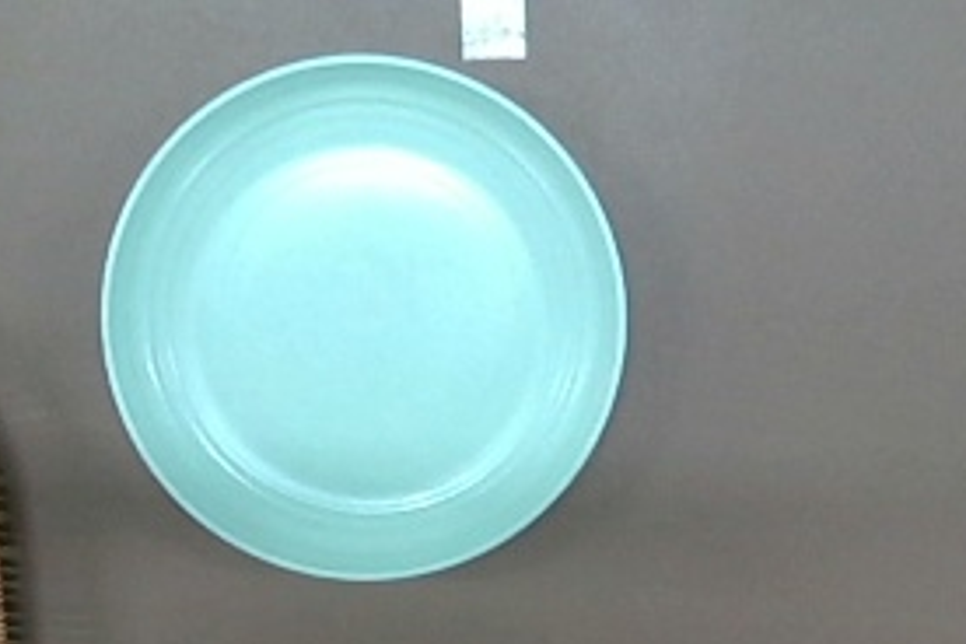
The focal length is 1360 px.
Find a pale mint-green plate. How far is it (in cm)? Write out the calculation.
Position in the image: (365, 281)
Edges: (364, 57), (364, 579)
Span in pixels = 579 - 57 = 522 px
Real span ≈ 19.6 cm
Distance = focal length × real span / span in pixels = 1360 × 19.6 / 522 = 51.1 cm
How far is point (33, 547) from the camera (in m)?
0.56
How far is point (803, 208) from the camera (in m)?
0.53
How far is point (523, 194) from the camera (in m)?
0.52
